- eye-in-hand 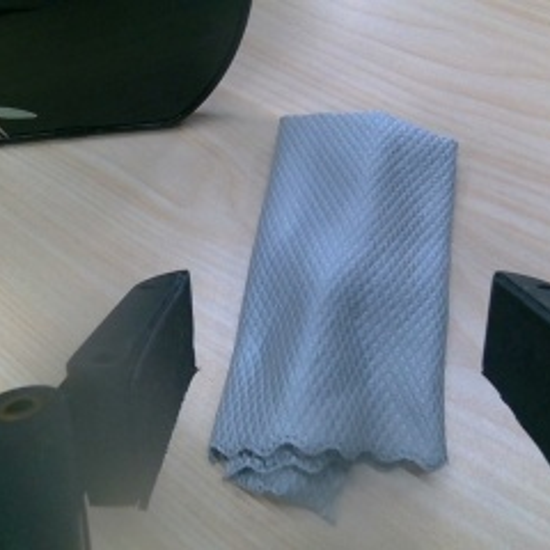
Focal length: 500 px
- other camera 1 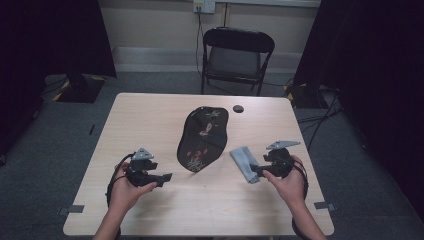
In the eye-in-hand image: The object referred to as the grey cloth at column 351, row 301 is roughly 5.5 inches long.
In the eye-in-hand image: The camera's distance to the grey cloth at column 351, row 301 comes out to 6.3 inches.
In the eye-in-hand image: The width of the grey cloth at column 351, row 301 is 2.7 inches.
